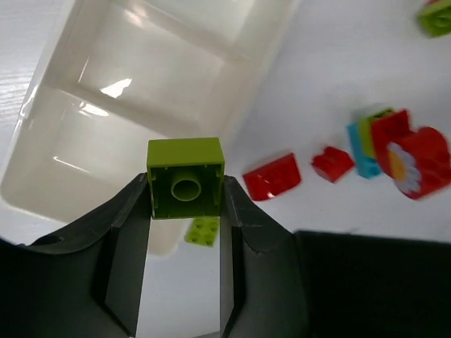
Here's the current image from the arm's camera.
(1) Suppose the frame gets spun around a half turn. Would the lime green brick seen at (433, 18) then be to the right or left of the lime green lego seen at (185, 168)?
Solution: left
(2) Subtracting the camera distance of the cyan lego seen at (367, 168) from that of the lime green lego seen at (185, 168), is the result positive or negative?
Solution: negative
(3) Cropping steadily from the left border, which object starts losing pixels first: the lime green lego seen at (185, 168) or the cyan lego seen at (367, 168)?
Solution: the lime green lego
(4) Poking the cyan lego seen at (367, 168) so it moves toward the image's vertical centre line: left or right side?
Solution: right
